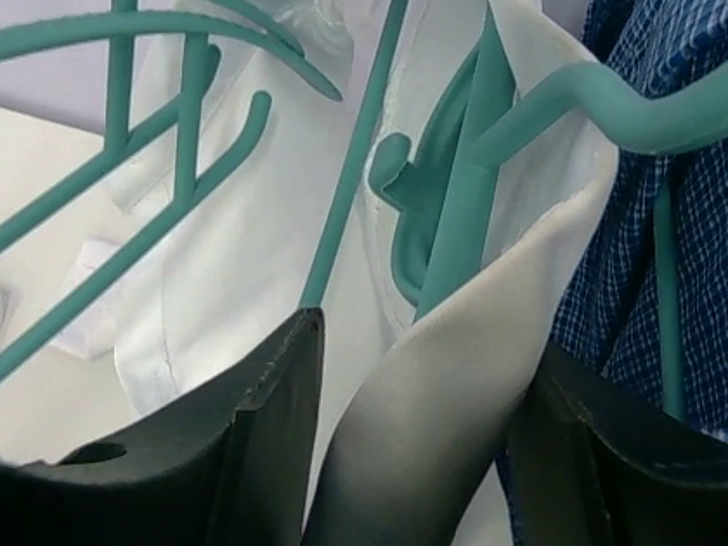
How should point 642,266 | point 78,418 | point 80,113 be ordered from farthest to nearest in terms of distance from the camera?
point 80,113 > point 78,418 > point 642,266

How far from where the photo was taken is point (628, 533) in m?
0.062

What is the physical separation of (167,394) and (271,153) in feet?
0.429

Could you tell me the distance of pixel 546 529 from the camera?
10.2 cm

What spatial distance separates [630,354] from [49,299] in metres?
0.469

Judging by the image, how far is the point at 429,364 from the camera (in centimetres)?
11.3

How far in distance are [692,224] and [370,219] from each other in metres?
0.116

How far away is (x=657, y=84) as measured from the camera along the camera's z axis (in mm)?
191

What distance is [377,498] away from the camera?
11.3 cm

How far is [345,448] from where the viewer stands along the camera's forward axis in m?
0.114

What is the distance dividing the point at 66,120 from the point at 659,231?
0.589 m

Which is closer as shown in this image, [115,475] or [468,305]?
[115,475]

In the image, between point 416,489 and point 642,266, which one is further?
point 642,266

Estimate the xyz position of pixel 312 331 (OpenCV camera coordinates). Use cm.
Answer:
(-1.0, 1.2, 14.1)

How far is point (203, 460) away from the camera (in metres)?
0.075

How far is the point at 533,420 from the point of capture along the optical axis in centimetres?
11.0

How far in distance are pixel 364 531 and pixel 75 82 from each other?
0.594m

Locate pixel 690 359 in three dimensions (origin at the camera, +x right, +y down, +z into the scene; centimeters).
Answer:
(11.2, 3.0, 22.6)

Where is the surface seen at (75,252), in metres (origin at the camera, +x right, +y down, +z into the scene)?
(-0.242, -0.018, 0.591)

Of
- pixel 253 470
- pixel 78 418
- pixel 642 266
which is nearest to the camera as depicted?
pixel 253 470

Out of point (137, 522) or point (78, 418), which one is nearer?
point (137, 522)

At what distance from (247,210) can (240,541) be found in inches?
8.34

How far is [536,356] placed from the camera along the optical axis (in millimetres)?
113
